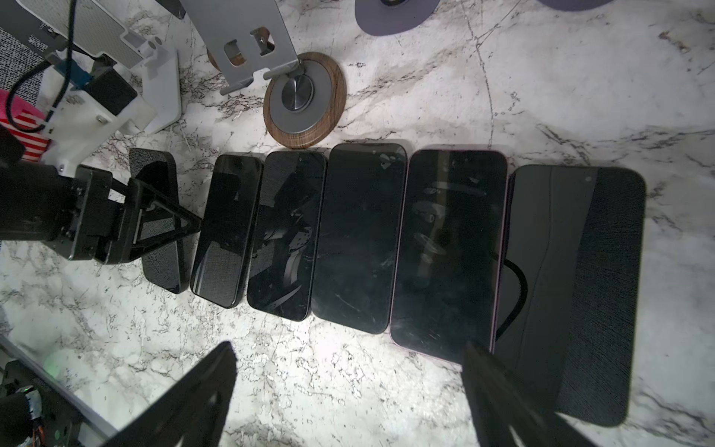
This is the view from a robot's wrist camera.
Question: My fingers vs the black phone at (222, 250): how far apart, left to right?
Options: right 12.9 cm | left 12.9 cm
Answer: left 12.9 cm

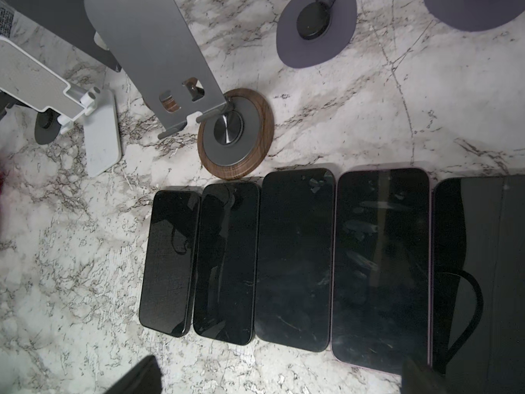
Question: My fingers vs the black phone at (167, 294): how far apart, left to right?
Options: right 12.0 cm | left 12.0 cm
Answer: left 12.0 cm

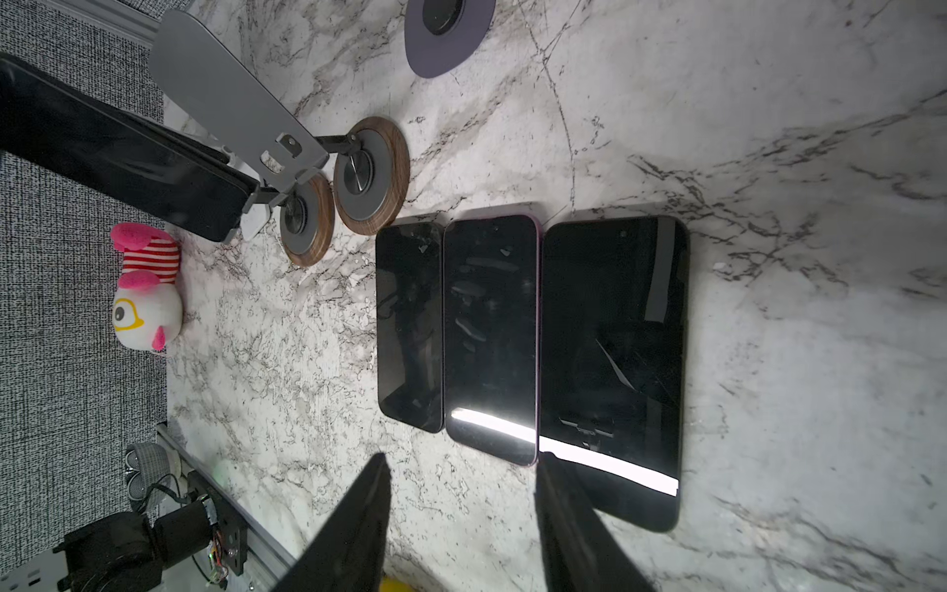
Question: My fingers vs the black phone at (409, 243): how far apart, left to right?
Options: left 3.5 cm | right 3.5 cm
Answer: left 3.5 cm

